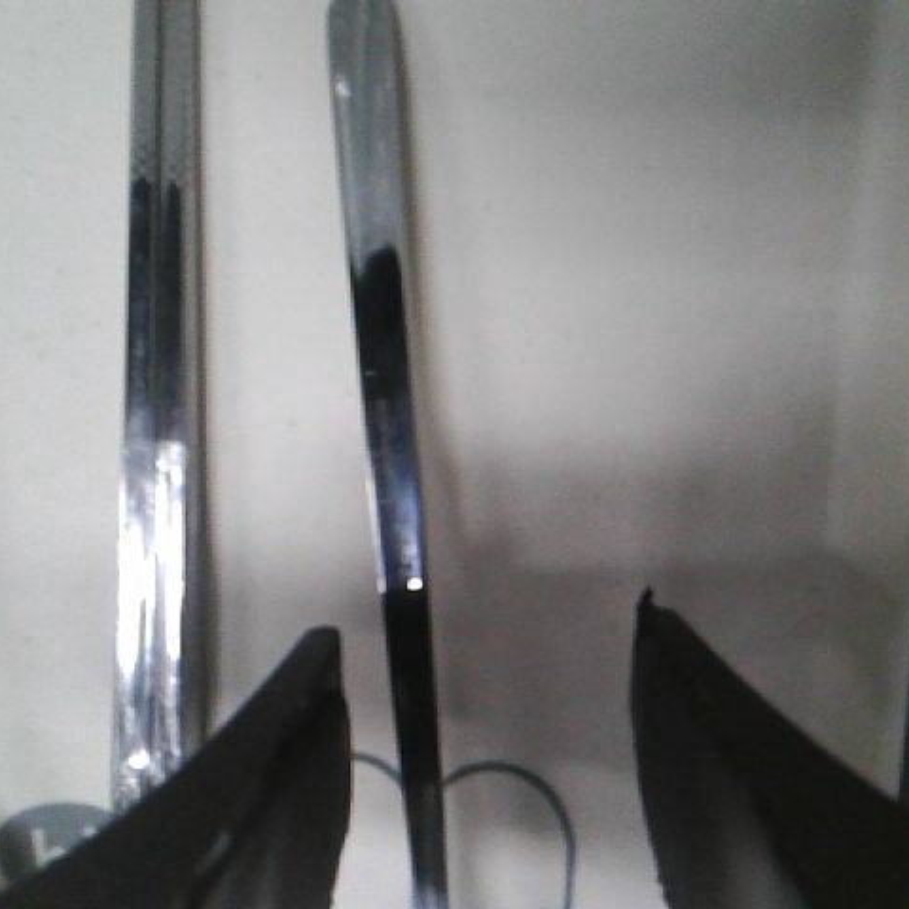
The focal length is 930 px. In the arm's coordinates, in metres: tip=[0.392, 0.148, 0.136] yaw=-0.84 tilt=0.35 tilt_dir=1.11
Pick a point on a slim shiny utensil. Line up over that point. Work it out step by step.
Slim shiny utensil: pixel (161, 553)
Where the gripper would land: (513, 650)
Error right in the picture ≈ -0.051 m
Error up in the picture ≈ 0.015 m
Picture right, in the arm's axes = (cos(yaw), sin(yaw)) = (cos(-0.84), sin(-0.84)) = (0.667, -0.745)
Picture up, in the arm's axes = (-sin(yaw), cos(yaw)) = (0.745, 0.667)
Move = error right * picture right + error up * picture up = -0.051 * (0.667, -0.745) + 0.015 * (0.745, 0.667) = (-0.023, 0.048) m
Goal = tip + move = (0.392, 0.148) + (-0.023, 0.048) = (0.369, 0.196) m
Length of the move = sqrt((-0.023)^2 + 0.048^2) = 0.053 m
Lined up before moving (within 0.02 m)? 0.053 >= 0.02, so no
